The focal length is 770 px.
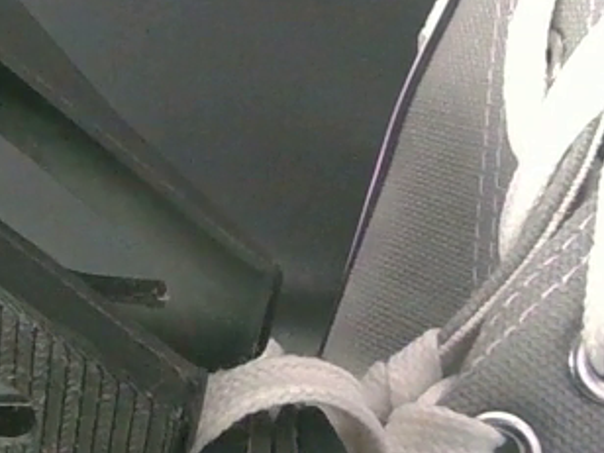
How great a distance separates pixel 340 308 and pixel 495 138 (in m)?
0.039

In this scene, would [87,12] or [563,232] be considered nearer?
[563,232]

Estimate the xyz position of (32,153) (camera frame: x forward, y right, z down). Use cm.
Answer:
(10.1, -3.6, -1.0)

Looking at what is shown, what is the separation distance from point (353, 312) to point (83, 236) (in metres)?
0.100

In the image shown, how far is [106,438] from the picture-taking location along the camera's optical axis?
2.99 inches

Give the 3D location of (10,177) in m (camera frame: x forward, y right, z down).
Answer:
(0.226, -0.088, -0.015)

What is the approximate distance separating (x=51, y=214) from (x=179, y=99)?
0.050 m

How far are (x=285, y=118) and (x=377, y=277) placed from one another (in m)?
0.065

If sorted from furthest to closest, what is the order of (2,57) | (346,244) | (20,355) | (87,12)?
(87,12) → (346,244) → (2,57) → (20,355)

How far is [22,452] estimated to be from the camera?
0.077 meters

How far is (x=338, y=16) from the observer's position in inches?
7.25

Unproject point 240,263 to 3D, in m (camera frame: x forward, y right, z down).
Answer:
(0.098, -0.008, 0.005)

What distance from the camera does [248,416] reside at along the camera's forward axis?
0.086m

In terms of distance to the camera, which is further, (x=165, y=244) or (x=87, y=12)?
(x=87, y=12)

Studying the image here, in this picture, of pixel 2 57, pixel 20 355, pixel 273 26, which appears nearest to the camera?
pixel 20 355

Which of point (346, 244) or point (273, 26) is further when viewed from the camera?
point (273, 26)

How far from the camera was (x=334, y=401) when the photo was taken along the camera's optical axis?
0.289ft

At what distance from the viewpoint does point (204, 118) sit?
19.6 cm

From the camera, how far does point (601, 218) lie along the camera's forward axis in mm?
90

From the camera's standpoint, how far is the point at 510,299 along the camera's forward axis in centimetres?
9.1

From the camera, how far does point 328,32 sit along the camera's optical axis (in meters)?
0.185

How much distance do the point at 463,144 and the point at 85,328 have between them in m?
0.076
